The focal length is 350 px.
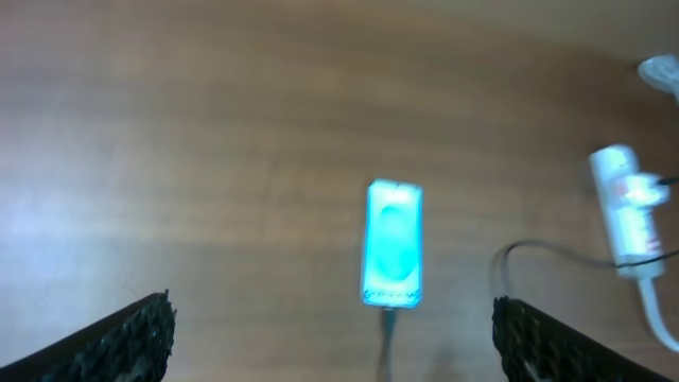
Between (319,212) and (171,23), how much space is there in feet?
0.978

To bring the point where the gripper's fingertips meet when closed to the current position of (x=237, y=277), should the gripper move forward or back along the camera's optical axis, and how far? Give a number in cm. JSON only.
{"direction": "forward", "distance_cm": 26.3}

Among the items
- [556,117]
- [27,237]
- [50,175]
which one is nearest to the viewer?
[27,237]

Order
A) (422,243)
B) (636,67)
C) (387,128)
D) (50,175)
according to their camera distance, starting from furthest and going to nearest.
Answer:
1. (636,67)
2. (387,128)
3. (422,243)
4. (50,175)

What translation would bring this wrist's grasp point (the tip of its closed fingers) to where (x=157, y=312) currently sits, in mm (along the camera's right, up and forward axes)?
(-46, 3, -8)

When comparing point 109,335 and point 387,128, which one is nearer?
point 109,335

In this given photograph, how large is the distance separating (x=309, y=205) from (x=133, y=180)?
0.618ft

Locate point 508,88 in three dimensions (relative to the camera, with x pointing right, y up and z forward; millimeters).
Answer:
(276, 169, 560)

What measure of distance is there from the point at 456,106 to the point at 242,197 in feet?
1.119

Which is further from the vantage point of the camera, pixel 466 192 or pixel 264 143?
pixel 466 192

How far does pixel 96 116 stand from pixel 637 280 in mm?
761

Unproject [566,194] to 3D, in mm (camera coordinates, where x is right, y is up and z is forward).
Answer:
(349, -4, 528)

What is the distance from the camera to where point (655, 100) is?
2.203 ft

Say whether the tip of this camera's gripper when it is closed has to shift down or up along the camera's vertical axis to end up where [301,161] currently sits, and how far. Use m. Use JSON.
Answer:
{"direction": "up", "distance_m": 0.070}

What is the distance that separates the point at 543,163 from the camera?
20.97 inches

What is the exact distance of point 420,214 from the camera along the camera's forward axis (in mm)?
435

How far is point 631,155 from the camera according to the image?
602 mm

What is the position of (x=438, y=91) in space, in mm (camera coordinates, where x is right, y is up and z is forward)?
(147, 150, 514)

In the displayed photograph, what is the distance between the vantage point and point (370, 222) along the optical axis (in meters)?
0.414

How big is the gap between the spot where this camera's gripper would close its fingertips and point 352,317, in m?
0.305

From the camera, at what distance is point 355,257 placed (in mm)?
402

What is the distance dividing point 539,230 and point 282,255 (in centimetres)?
36.9

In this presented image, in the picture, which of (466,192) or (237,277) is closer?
(237,277)

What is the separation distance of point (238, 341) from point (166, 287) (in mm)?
89

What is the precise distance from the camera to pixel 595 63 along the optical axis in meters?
0.651

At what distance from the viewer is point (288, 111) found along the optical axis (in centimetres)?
43.3

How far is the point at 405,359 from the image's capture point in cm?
38.4
